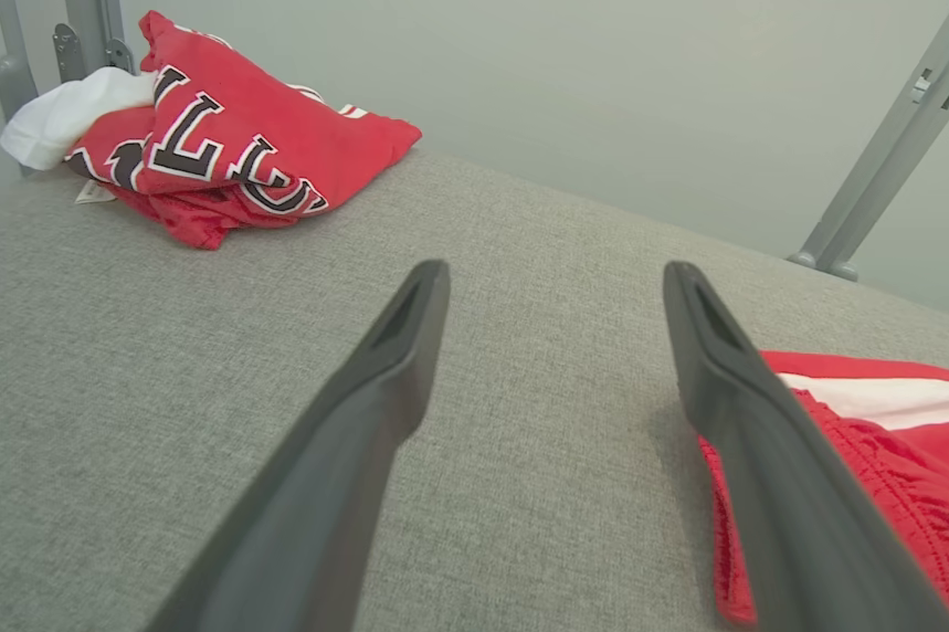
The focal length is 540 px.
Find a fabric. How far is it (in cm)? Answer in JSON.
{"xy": [55, 118], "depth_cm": 29.0}
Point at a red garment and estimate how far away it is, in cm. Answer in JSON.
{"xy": [232, 157], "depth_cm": 25.0}
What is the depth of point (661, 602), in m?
0.179
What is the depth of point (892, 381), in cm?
27.5
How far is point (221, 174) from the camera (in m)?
0.246
